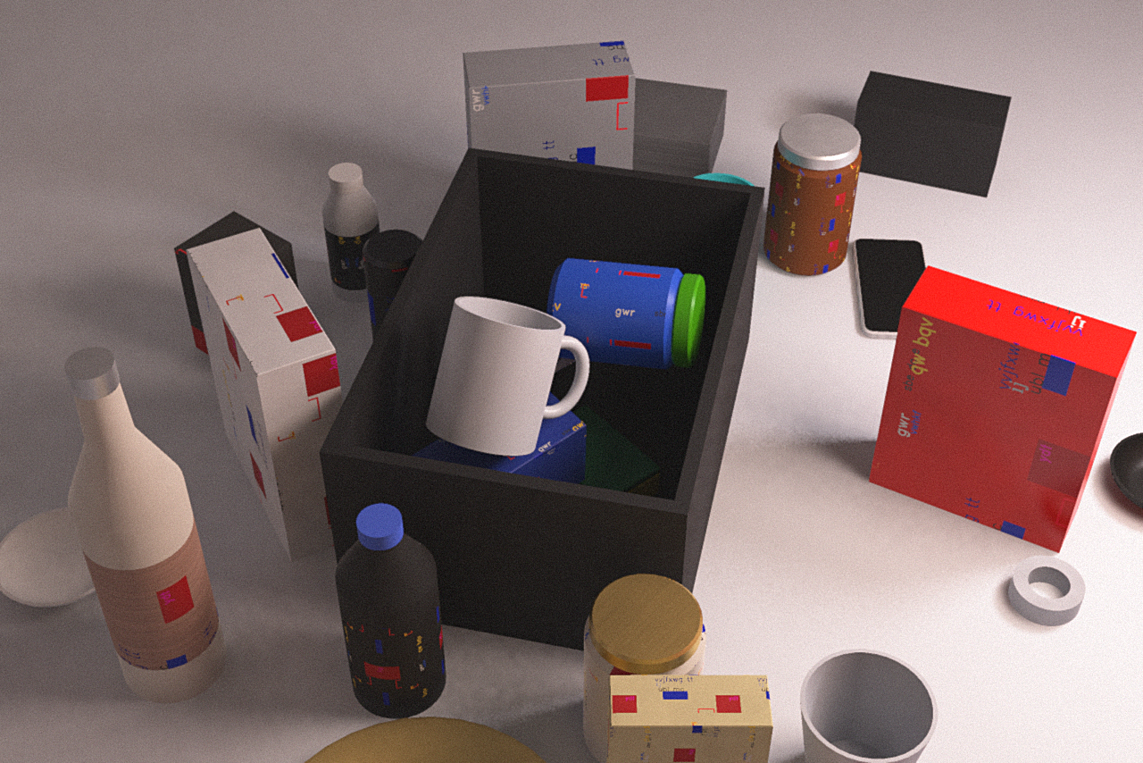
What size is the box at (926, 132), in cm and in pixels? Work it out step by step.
Real span ~ 14.6 cm
Opposite edges: (855, 118), (999, 147)
Span in the image = sqrt((999 - 855)**2 + (147 - 118)**2) = 147 px
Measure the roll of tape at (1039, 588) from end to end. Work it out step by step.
Real span ~ 5.3 cm
Opposite edges: (1012, 579), (1081, 602)
Span in the image = sqrt((1081 - 1012)**2 + (602 - 579)**2) = 73 px
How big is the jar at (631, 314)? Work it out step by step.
Real span ~ 12.0 cm
Opposite edges: (547, 306), (702, 322)
Span in the image = sqrt((702 - 547)**2 + (322 - 306)**2) = 156 px
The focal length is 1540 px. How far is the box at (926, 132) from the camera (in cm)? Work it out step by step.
Distance from the camera = focal length * real span / span in the image = 1540 * 14.6 / 147 = 153.0 cm
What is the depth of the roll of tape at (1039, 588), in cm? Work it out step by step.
Distance from the camera = focal length * real span / span in the image = 1540 * 5.3 / 73 = 111.8 cm
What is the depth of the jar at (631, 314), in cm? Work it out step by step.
Distance from the camera = focal length * real span / span in the image = 1540 * 12.0 / 156 = 118.5 cm
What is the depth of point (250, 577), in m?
1.209
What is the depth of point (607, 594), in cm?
102.6
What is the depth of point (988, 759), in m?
1.088
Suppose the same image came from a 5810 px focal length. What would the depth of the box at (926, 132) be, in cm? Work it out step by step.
Distance from the camera = focal length * real span / span in the image = 5810 * 14.6 / 147 = 577.0 cm
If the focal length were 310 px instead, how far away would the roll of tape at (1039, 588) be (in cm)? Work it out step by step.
Distance from the camera = focal length * real span / span in the image = 310 * 5.3 / 73 = 22.5 cm
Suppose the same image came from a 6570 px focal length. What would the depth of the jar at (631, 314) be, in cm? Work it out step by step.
Distance from the camera = focal length * real span / span in the image = 6570 * 12.0 / 156 = 505.4 cm
